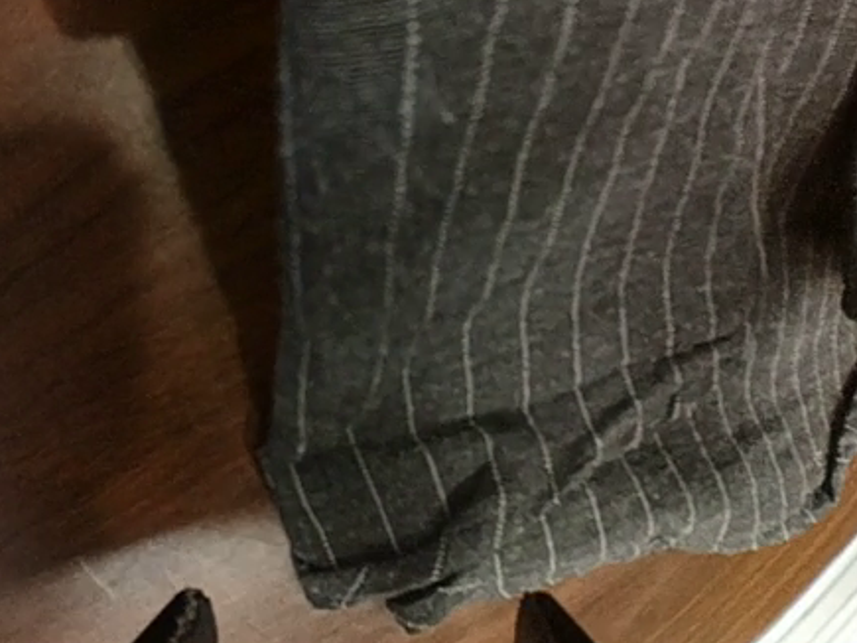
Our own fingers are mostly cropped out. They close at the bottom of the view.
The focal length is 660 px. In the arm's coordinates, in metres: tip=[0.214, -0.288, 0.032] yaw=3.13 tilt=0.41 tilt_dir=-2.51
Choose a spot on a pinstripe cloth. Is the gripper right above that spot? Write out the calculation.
Pinstripe cloth: pixel (627, 83)
Going straight down, the gripper lands at: (328, 561)
Gap right in the image ~ 0.034 m
Gap up in the image ~ 0.081 m
Image right, in the arm's axes = (cos(yaw), sin(yaw)) = (cos(3.13), sin(3.13)) = (-1.000, 0.012)
Image up, in the arm's axes = (-sin(yaw), cos(yaw)) = (-0.012, -1.000)
Move = gap right * image right + gap up * image up = 0.034 * (-1.000, 0.012) + 0.081 * (-0.012, -1.000) = (-0.035, -0.081) m
New position = tip + move = (0.214, -0.288) + (-0.035, -0.081) = (0.179, -0.369) m
Length of the move = sqrt((-0.035)**2 + (-0.081)**2) = 0.088 m
Lined up (within 0.02 m)? 0.088 >= 0.02, so no
